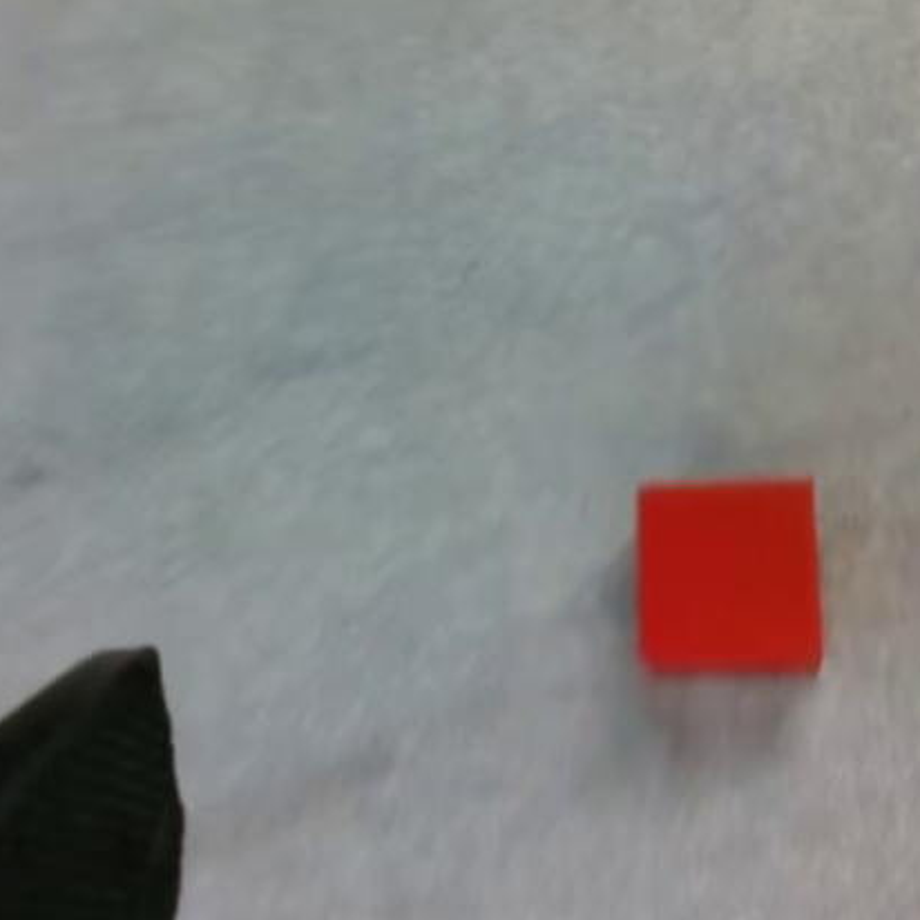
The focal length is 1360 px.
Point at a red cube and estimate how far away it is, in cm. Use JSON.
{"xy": [726, 545], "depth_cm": 28.8}
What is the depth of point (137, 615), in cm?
34.1
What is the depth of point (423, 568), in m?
0.334
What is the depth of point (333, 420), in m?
0.347
